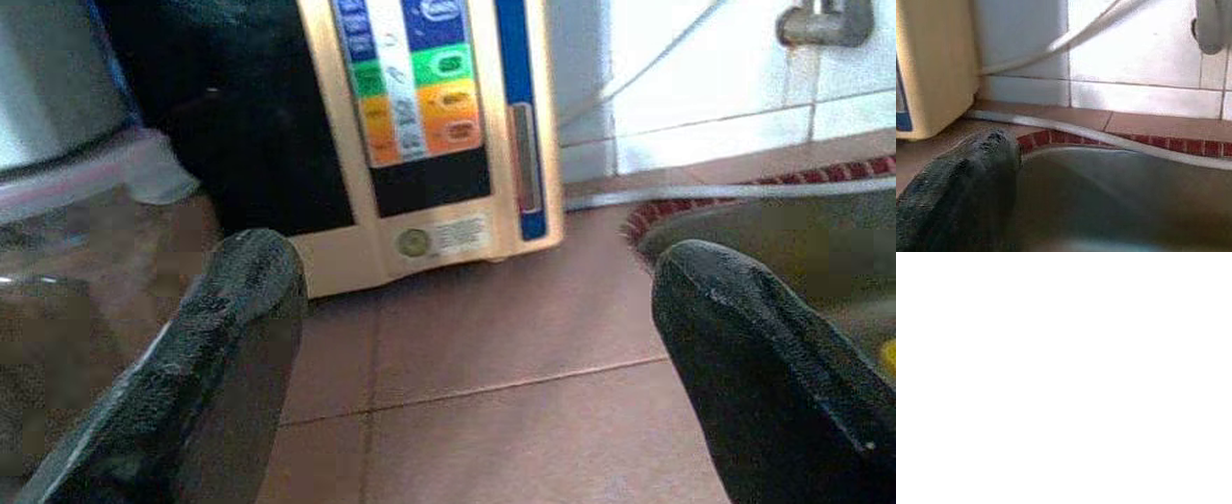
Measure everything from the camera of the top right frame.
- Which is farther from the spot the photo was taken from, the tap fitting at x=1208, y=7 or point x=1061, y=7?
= point x=1061, y=7
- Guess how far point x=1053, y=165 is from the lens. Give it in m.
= 0.464
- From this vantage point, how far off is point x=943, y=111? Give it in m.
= 0.433
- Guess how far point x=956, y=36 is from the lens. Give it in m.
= 0.457
